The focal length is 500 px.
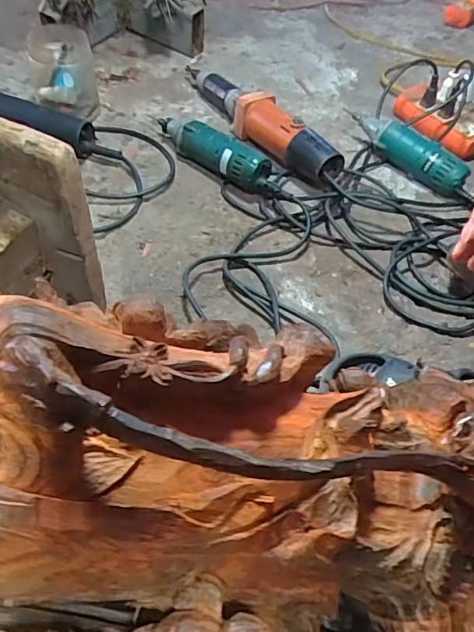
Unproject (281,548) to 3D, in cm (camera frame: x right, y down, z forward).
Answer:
(2.1, 10.8, 23.0)

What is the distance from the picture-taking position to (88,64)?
31.48 inches

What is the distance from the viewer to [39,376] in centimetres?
19.0

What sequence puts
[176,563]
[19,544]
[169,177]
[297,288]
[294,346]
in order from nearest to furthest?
[19,544], [176,563], [294,346], [297,288], [169,177]

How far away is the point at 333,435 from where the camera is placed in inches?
9.85

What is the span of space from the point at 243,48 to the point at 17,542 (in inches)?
42.56

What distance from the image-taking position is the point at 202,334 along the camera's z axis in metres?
0.31

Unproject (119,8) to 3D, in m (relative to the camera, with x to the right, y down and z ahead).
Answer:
(-0.236, -0.617, 0.997)

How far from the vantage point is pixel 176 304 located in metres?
0.59

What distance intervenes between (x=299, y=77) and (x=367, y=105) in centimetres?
14.9

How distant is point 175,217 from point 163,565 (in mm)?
539

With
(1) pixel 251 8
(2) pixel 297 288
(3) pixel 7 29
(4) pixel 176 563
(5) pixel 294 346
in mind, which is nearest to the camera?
(4) pixel 176 563

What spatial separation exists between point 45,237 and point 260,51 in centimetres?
82.0

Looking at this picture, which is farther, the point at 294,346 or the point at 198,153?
the point at 198,153

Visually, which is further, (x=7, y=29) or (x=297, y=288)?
(x=7, y=29)

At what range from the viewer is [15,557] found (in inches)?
7.35

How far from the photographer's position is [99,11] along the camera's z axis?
94.2cm

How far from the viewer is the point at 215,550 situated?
21.8 cm

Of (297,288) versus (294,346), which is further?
(297,288)

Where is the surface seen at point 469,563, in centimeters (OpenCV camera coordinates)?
(11.5, 12.3, 24.7)

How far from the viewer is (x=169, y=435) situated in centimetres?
19.2

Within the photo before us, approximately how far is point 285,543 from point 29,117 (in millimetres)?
713

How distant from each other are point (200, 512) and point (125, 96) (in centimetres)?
85.6
